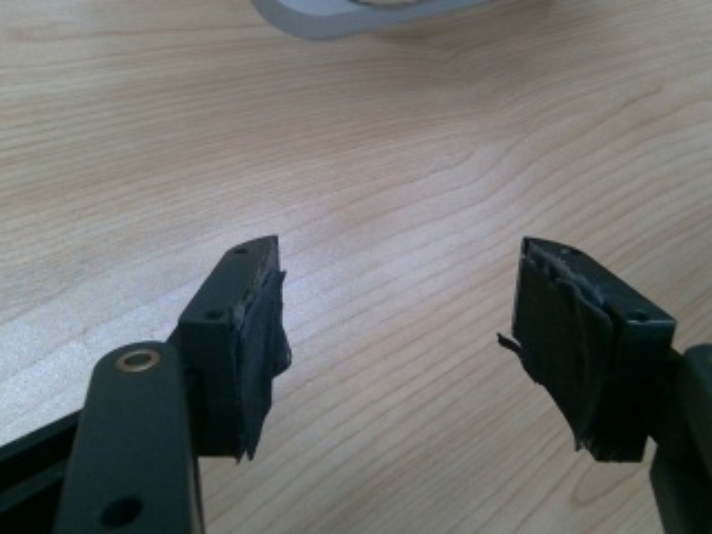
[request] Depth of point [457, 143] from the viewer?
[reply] Approx. 20.8 centimeters
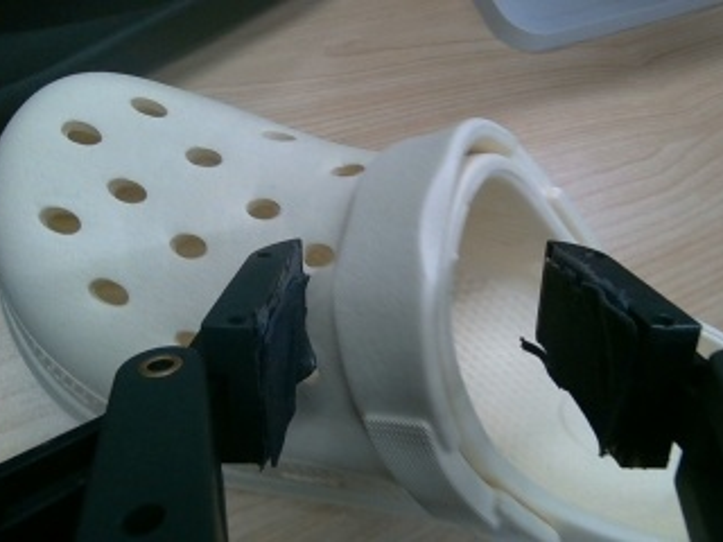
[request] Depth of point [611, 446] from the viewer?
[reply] Approx. 7.8 centimeters
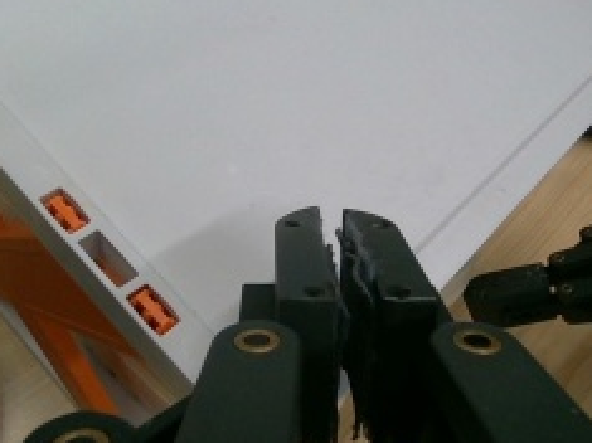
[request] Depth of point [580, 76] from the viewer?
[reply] Approx. 18.0 centimeters
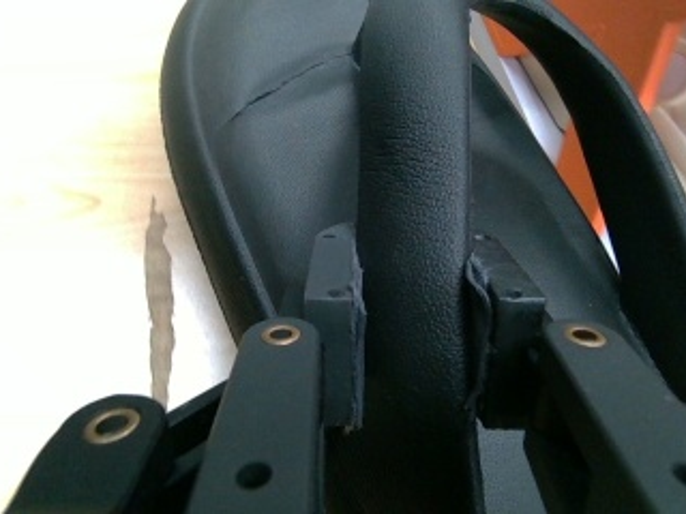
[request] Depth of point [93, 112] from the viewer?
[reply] Approx. 19.0 centimeters
